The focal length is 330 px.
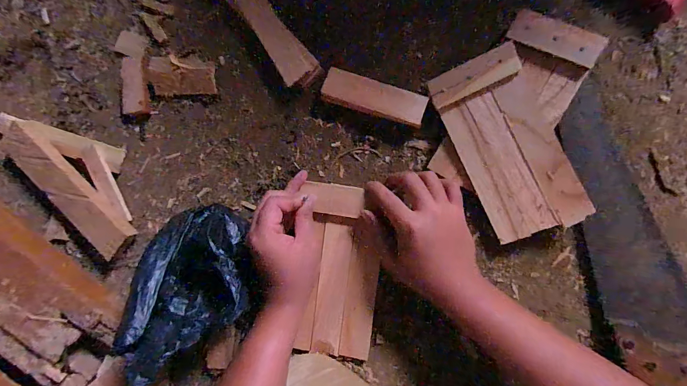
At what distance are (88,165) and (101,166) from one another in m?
0.01

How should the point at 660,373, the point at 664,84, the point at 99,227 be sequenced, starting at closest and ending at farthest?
1. the point at 660,373
2. the point at 664,84
3. the point at 99,227

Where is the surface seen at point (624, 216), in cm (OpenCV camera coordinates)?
(31.5, 2.6, 36.9)

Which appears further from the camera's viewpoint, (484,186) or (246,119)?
(246,119)

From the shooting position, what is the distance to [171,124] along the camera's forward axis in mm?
462

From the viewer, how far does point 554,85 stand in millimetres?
368

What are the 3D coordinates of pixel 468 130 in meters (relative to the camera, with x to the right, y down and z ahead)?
(0.147, -0.073, 0.386)

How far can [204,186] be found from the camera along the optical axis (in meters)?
0.45

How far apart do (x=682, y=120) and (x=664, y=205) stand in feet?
0.32

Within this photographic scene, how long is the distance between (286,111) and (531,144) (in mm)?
298

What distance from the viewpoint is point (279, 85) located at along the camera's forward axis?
1.437 ft

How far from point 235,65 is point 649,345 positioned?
0.58 meters

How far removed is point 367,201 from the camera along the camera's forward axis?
0.39m

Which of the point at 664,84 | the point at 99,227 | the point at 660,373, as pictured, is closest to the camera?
the point at 660,373

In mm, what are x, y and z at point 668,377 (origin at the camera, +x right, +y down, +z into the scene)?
(331, 188, 336)

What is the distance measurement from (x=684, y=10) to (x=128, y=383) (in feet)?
2.58

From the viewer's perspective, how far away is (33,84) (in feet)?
1.53

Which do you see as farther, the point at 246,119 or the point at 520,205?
the point at 246,119

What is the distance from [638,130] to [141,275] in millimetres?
571

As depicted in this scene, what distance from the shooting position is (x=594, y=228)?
1.231 ft

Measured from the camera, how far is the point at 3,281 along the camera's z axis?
39.0 cm

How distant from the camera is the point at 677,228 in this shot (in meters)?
0.36

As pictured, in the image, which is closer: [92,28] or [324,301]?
[324,301]
